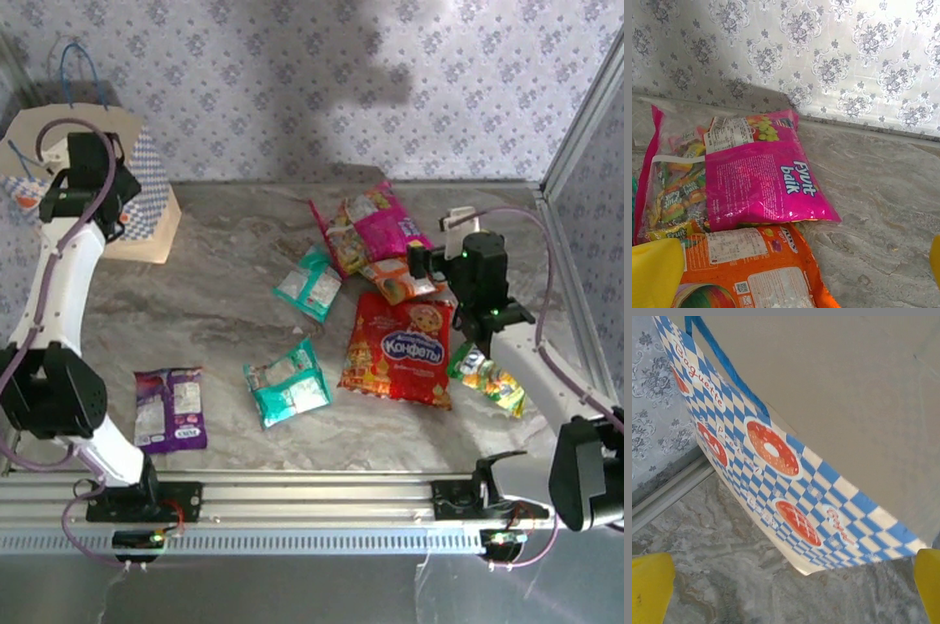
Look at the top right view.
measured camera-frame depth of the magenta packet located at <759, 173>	31.9 centimeters
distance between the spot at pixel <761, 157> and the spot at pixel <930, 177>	28.3 centimeters
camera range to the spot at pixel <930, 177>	39.9 centimeters
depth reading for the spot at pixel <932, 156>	43.3 centimeters
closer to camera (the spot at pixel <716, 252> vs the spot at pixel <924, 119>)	the spot at pixel <716, 252>
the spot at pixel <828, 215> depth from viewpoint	32.3 centimeters
